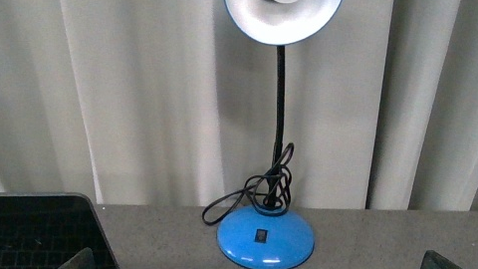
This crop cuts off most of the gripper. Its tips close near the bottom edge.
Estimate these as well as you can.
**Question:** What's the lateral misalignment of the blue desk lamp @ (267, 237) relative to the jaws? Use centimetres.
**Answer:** Right: 5.8 centimetres

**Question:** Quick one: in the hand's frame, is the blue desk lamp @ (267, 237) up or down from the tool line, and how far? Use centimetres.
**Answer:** Down: 27.3 centimetres

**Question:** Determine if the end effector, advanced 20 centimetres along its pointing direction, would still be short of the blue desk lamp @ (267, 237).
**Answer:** Yes

